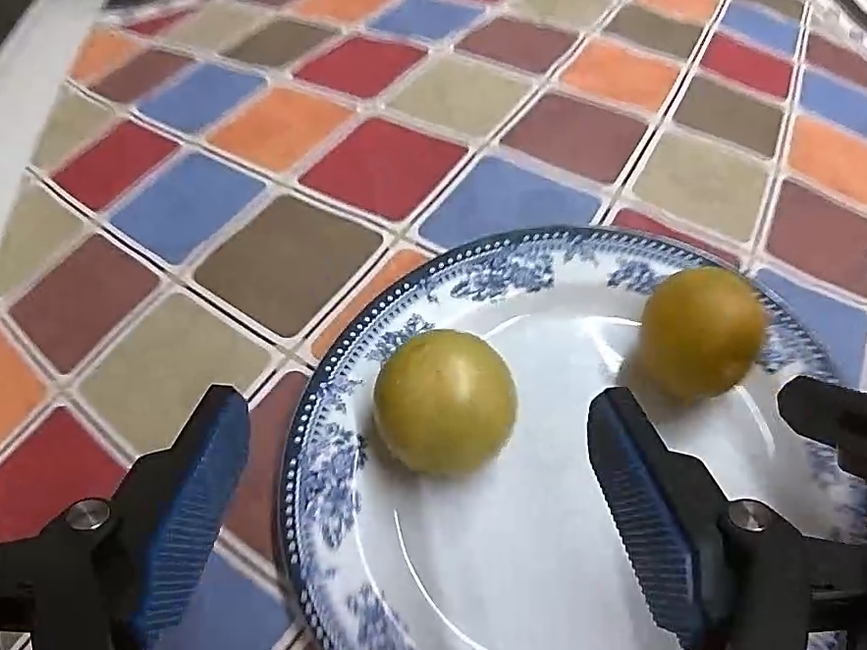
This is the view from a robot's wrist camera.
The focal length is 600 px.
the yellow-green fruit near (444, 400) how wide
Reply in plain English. Maybe 4.6 centimeters.
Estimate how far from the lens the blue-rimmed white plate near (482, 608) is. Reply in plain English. About 16.7 centimeters.
